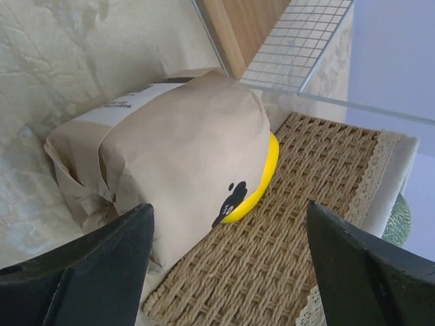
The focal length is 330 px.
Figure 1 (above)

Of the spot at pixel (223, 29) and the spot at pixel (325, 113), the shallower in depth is the spot at pixel (223, 29).
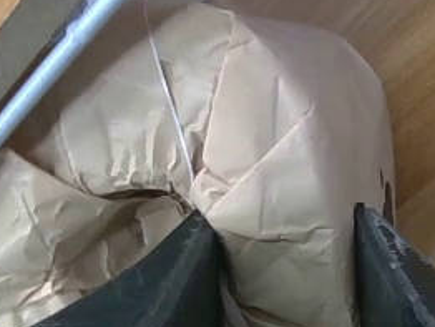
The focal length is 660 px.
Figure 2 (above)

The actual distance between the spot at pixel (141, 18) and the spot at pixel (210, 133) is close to 1 inch.
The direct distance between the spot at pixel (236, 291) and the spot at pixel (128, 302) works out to 2 inches.
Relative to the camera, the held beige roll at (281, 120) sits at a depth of 5 inches.
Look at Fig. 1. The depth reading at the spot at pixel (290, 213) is 14 inches.
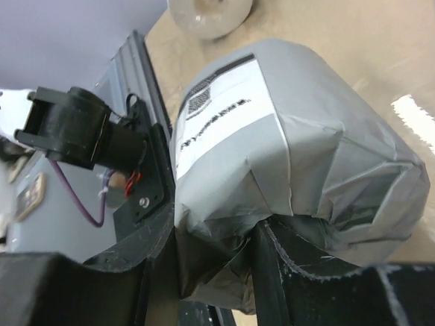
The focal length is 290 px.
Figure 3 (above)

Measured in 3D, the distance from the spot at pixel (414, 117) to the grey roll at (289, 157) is 7 inches.
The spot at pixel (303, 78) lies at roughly 5 inches from the camera.
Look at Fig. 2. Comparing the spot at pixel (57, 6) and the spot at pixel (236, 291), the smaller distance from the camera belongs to the spot at pixel (57, 6).
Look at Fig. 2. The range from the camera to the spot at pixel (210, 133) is 5 inches.
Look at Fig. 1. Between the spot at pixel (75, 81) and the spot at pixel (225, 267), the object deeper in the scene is the spot at pixel (225, 267).
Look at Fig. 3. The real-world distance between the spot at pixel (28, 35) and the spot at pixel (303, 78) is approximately 23 inches.
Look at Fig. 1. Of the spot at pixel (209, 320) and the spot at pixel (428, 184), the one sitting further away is the spot at pixel (428, 184).
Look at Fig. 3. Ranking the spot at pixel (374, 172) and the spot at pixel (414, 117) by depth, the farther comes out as the spot at pixel (414, 117).
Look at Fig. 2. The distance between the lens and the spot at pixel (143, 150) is 5 inches.
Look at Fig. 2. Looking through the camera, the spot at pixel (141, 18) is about 5 inches away.
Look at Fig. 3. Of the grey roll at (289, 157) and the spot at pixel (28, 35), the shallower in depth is the grey roll at (289, 157).
